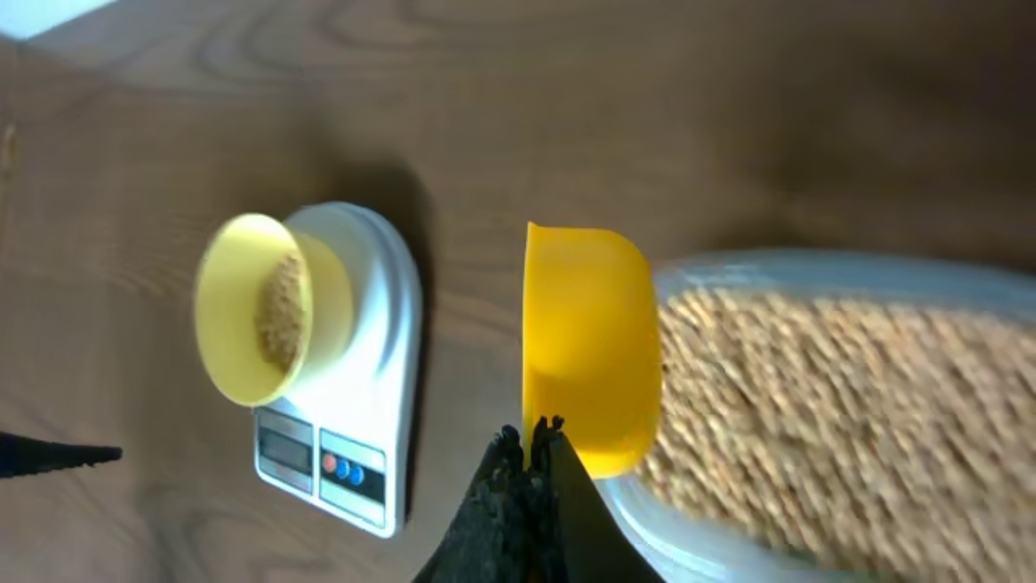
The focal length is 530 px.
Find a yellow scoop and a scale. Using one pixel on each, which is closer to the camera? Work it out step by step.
Yellow scoop: pixel (591, 348), depth ≈ 11.4 cm
Scale: pixel (332, 429), depth ≈ 37.2 cm
Comparison: 11.4 < 37.2
Answer: yellow scoop
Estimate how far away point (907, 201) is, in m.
0.227
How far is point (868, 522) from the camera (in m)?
0.182
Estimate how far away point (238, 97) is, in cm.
49.3
